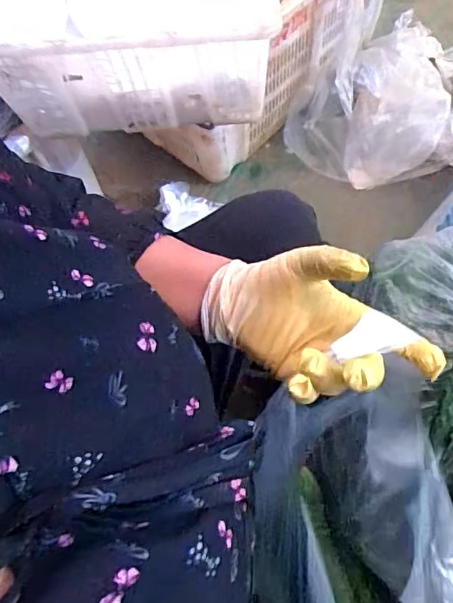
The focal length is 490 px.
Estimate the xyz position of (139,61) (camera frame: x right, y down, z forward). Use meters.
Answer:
(-0.094, -0.260, 0.508)

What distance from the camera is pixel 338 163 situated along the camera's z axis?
985 mm

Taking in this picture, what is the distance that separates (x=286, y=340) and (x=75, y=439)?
169 millimetres

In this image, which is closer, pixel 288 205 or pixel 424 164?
pixel 288 205

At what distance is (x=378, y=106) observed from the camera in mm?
927

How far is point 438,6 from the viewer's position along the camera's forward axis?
117.0cm

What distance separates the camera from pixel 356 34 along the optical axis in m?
0.816

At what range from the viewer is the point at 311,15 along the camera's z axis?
2.674 feet

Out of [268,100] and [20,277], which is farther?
[268,100]

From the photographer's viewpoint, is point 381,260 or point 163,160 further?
point 163,160

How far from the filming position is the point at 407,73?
0.940 m

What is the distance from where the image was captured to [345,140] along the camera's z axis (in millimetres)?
981

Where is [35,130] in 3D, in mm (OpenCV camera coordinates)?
(-244, -223, 633)

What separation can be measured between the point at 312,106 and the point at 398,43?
238 millimetres

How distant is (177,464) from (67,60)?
431 millimetres

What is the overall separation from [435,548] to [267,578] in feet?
0.552

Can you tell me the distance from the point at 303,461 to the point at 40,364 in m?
0.398

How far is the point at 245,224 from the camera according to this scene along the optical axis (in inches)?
20.96

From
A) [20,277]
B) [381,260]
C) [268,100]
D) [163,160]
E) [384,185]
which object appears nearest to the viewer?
[20,277]

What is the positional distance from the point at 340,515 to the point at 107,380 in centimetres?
38.8

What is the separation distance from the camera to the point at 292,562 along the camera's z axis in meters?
0.503

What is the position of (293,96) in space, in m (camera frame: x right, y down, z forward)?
(0.139, -0.427, 0.954)

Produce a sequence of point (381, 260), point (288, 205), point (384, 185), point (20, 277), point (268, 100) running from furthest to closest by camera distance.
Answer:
point (384, 185)
point (268, 100)
point (381, 260)
point (288, 205)
point (20, 277)
